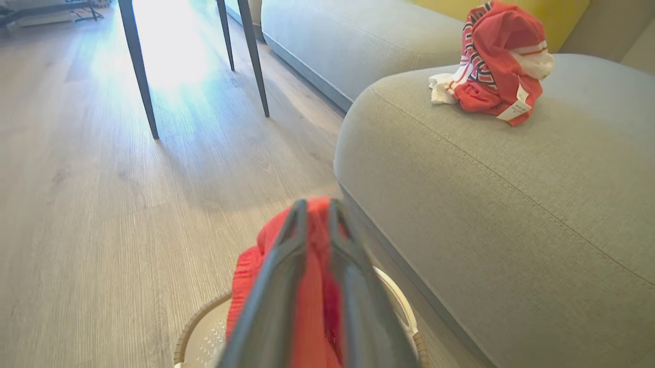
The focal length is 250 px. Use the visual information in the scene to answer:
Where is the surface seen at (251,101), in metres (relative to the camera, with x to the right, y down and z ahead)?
(-0.304, -0.312, 1.033)

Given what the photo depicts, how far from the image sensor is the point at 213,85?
1.114m

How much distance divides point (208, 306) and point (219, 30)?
1924 mm

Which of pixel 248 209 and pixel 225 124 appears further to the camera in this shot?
pixel 225 124

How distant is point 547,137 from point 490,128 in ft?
0.244

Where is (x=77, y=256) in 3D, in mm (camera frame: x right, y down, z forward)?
(-520, 170, 502)

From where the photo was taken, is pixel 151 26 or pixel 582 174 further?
pixel 151 26

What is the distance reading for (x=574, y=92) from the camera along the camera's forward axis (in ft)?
1.476

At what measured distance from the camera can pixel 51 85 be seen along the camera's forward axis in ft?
3.316

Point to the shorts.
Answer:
(251,276)

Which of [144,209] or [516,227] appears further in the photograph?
[144,209]

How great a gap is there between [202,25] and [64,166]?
155.3 cm

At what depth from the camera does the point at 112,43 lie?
1.420 meters

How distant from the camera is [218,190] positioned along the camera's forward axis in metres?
0.671

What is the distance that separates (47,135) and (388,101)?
1076mm

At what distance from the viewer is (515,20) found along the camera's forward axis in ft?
0.953

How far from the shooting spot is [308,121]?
95.5 cm

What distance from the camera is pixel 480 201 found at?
313mm
